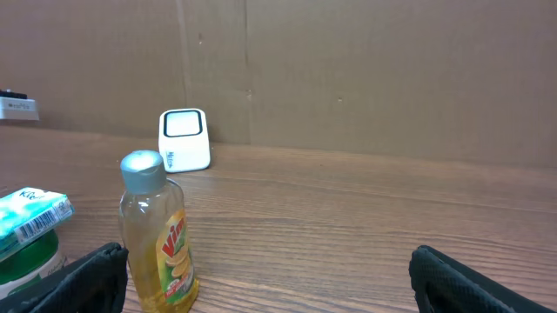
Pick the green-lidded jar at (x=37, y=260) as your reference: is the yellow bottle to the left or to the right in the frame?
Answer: right
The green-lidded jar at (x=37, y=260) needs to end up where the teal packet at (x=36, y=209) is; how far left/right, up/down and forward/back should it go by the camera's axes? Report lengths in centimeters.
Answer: left by 1.9, up by 3.6, forward by 2.1
